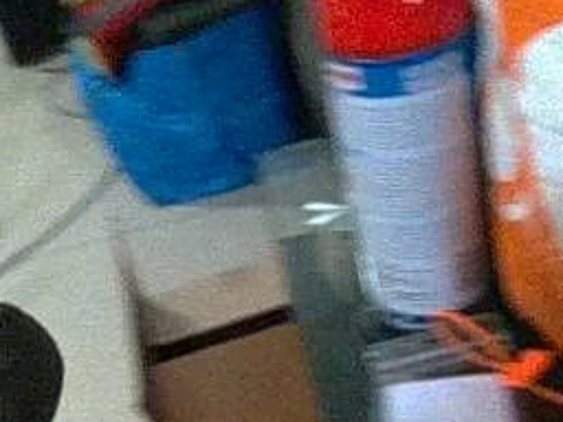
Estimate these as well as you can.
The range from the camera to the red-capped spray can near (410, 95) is 15.4 in.
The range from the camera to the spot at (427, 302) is 17.8 in.
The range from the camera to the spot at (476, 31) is 15.1 in.
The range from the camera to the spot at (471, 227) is 17.1 in.
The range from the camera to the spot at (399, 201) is 16.7 in.
